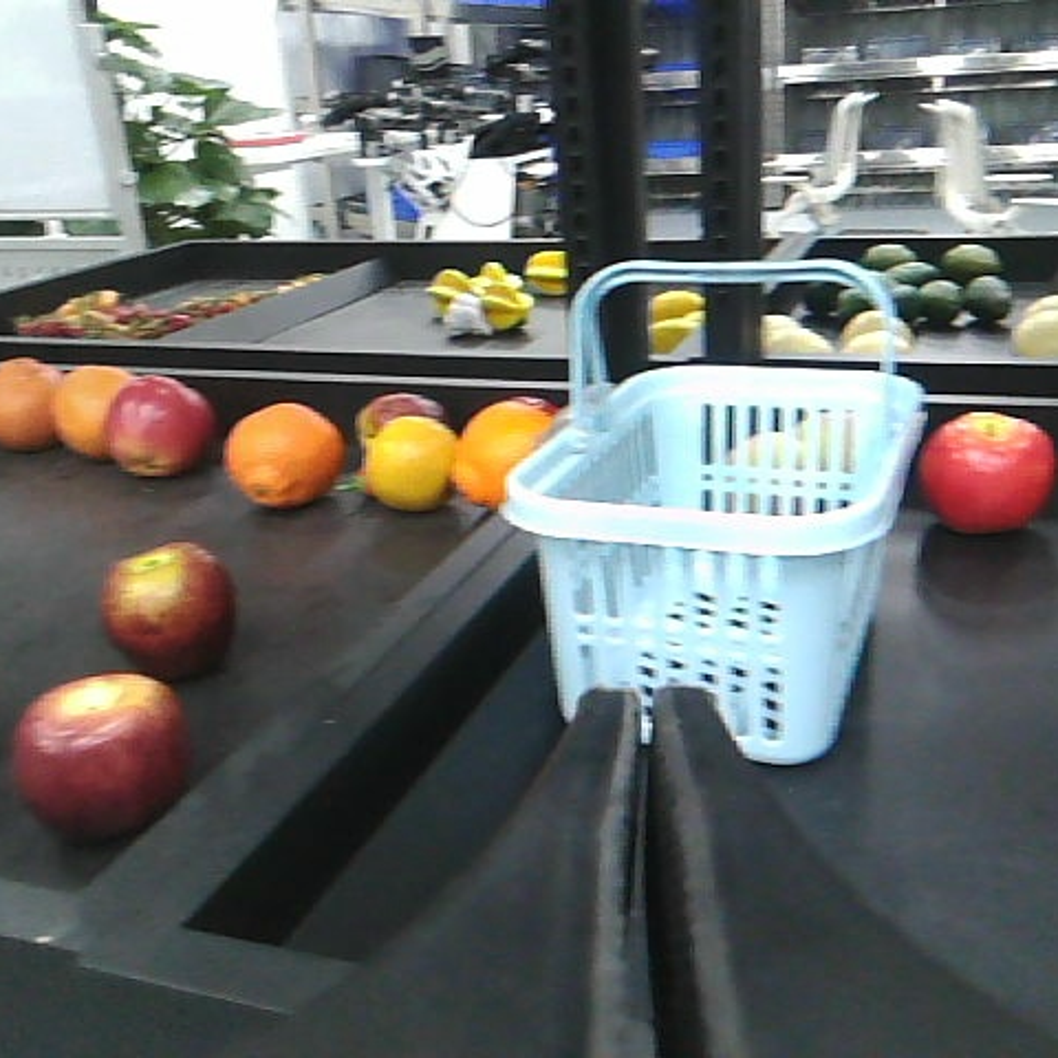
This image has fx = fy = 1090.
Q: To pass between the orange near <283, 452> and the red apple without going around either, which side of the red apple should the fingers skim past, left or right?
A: left
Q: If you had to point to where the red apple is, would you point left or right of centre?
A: right
